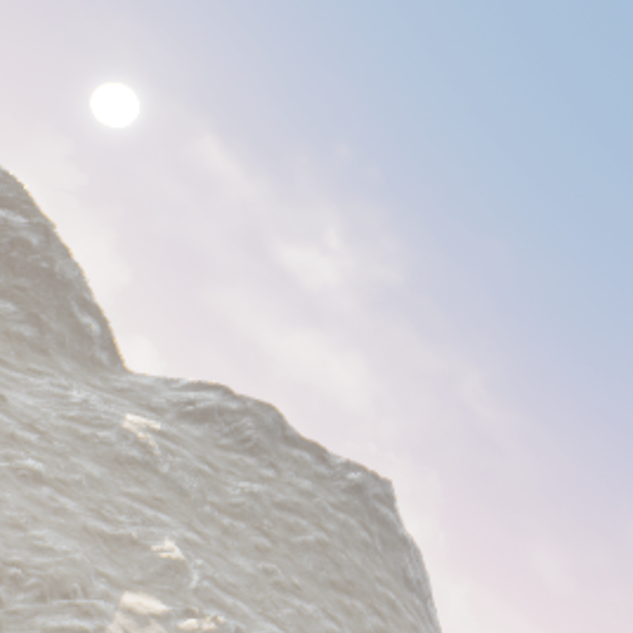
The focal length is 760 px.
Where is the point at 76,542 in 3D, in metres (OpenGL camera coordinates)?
(-16.91, -16.98, -64.25)

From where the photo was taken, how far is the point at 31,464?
72050 millimetres

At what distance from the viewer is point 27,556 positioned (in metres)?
56.9

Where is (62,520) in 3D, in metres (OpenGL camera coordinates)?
(-18.53, -15.84, -66.46)

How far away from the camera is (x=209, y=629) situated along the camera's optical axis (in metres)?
62.9

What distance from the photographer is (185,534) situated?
80608 mm

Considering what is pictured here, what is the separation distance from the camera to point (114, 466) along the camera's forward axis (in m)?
85.5

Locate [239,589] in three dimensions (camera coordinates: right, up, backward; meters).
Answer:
(-6.12, -26.07, -77.67)

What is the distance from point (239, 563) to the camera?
83751 mm

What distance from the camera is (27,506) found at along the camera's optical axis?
6462 centimetres

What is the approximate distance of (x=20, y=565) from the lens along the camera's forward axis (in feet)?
181

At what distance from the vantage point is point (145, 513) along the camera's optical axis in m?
79.6
